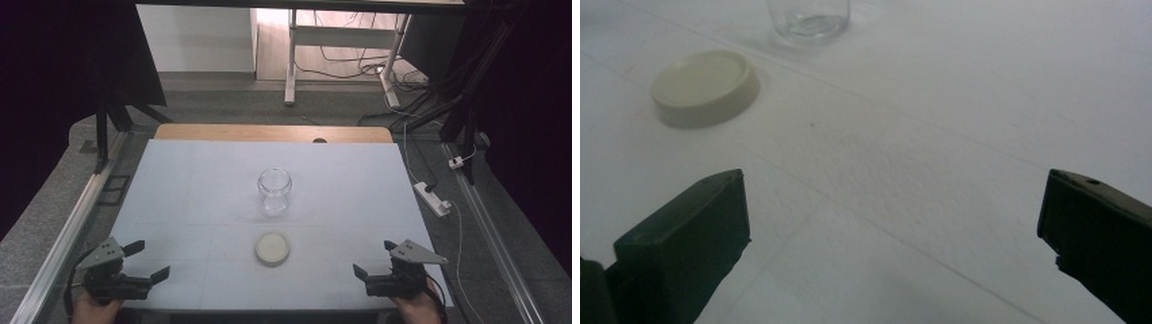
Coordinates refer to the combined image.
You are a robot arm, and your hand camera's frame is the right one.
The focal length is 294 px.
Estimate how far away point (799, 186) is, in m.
0.193
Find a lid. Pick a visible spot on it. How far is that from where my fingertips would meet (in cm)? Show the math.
Where the fingertips would meet: at (888, 178), depth ≈ 11.2 cm
Lid: at (705, 86), depth ≈ 24.0 cm
Ahead = object depth − fingertip depth = 24.0 − 11.2 = 12.8 cm
Right of the fingertips ≈ -14.0 cm
Down from the fingertips ≈ -6.9 cm
Straight-line distance = √(ahead² + right² + down²) = √(12.8² + (-14.0)² + (-6.9)²) = 20.2 cm
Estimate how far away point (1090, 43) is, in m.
0.277
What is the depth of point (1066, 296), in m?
0.143
